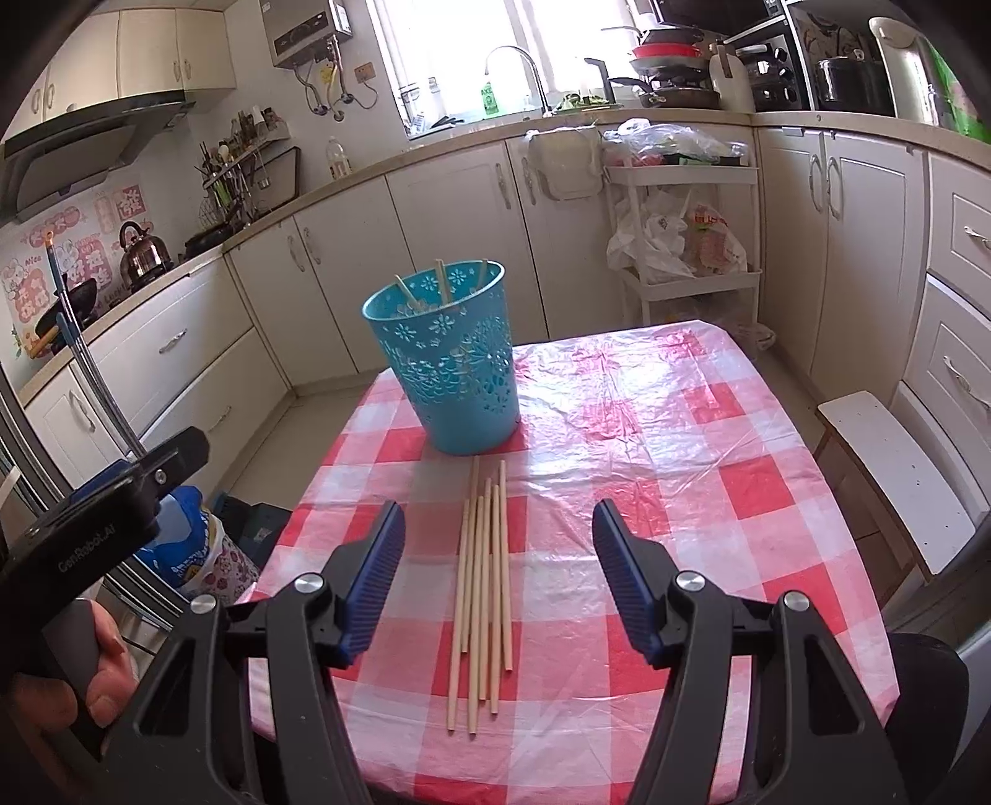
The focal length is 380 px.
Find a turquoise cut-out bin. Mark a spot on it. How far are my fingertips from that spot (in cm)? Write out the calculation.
Where the fingertips would meet: pixel (501, 519), depth ≈ 12.9 cm
Turquoise cut-out bin: pixel (453, 365), depth ≈ 30.0 cm
Forward = object depth - fingertip depth = 30.0 - 12.9 = 17.1 cm
Right of the fingertips ≈ -3.7 cm
Down from the fingertips ≈ -7.5 cm
Distance = √(forward² + right² + down²) = √(17.1² + (-3.7)² + (-7.5)²) = 19.0 cm
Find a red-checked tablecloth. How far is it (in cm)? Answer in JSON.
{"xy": [651, 433], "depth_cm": 33.1}
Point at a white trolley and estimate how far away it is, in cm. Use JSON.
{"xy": [690, 176], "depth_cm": 62.2}
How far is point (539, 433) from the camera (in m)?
0.372
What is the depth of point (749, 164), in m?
0.604
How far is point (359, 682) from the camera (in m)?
0.200
